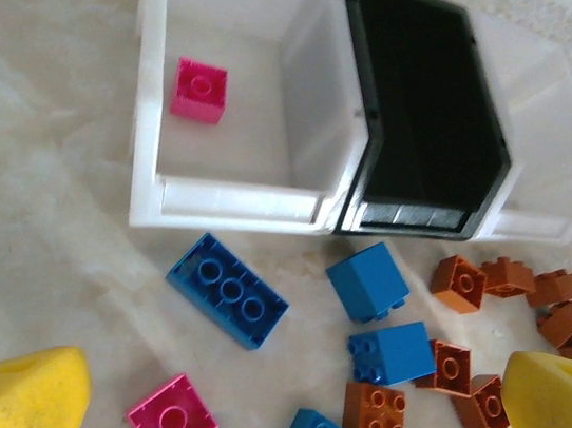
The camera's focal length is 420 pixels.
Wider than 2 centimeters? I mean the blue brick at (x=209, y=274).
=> yep
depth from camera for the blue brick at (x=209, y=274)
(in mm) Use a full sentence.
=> The camera is separated from the blue brick at (x=209, y=274) by 233 millimeters.
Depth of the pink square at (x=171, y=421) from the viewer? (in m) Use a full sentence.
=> In camera coordinates, the pink square at (x=171, y=421) has a depth of 0.197 meters.
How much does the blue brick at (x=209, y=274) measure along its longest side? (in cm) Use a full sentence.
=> A ruler laid along the blue brick at (x=209, y=274) would read about 6.3 centimeters.
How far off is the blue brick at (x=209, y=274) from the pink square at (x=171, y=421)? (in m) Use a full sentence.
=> A string stretched from the pink square at (x=171, y=421) to the blue brick at (x=209, y=274) would measure 0.076 meters.
